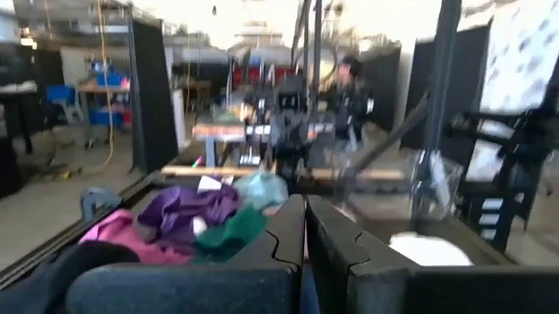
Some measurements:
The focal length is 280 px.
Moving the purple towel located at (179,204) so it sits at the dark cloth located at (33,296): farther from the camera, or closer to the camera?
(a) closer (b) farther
(a)
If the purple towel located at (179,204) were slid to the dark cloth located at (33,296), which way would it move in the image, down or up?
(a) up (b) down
(b)
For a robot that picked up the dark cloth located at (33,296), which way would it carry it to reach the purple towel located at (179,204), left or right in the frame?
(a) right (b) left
(a)
